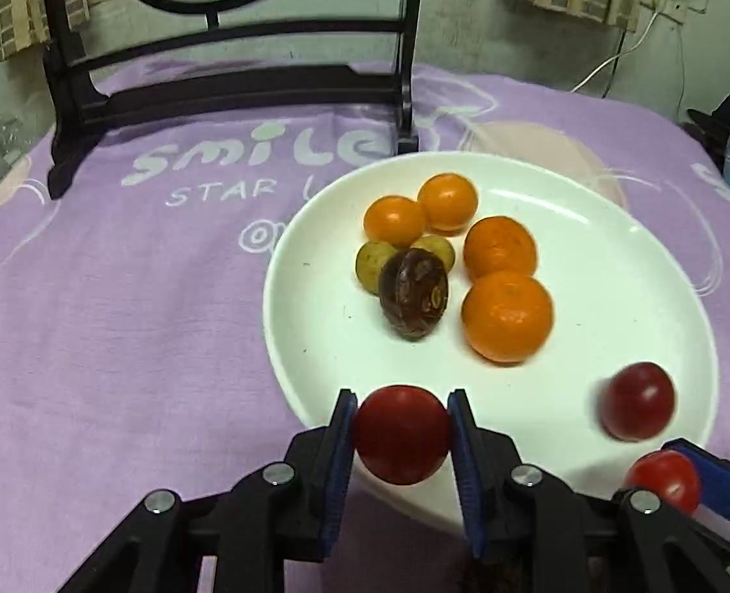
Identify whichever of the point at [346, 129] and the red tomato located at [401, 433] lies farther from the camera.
the point at [346, 129]
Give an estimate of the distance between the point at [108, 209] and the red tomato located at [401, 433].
about 29 cm
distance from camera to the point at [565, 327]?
about 21 cm
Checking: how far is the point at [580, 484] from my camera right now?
about 15 cm
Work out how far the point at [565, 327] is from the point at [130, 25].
about 112 cm
